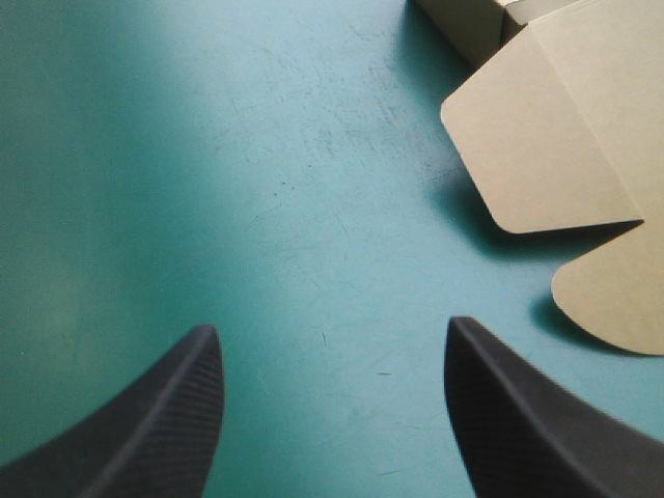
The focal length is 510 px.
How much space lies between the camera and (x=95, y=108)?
52.7cm

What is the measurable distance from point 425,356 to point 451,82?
28.5 cm

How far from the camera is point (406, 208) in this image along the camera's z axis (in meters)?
0.442

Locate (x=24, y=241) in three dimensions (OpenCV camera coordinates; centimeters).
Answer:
(-26.1, 1.5, 44.5)

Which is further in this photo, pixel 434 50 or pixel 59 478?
pixel 434 50

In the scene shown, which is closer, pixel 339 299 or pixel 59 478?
pixel 59 478

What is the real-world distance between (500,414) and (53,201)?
18.59 inches

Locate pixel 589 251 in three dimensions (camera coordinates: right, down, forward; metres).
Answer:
(0.207, 0.022, 0.409)

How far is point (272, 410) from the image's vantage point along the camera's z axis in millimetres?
361

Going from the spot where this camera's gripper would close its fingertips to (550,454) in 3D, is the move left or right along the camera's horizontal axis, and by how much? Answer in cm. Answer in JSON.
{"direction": "right", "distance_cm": 2.7}

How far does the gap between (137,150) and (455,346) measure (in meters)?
0.449

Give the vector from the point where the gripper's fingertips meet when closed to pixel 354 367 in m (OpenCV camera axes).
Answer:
(0.017, 0.074, 0.253)

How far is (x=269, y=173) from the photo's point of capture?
0.471 m

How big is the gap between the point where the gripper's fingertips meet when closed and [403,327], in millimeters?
276

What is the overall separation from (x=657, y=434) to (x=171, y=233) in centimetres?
38.7

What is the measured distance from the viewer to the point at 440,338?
1.248 feet

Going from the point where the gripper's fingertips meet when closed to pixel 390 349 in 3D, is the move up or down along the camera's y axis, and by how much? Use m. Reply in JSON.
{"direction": "down", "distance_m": 0.061}

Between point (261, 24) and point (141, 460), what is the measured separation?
577 mm

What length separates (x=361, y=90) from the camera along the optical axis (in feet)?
1.708

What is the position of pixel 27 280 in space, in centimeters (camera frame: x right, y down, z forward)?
(-24.7, 4.7, 42.6)

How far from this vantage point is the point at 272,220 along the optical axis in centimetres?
44.4

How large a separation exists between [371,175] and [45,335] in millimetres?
295

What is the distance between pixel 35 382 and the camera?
0.381m

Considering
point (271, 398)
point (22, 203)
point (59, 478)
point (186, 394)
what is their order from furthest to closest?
point (22, 203) → point (271, 398) → point (186, 394) → point (59, 478)

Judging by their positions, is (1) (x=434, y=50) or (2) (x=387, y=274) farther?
(1) (x=434, y=50)

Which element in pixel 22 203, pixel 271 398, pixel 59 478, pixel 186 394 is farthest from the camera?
pixel 22 203

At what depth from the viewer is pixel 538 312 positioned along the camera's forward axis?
38.6 cm
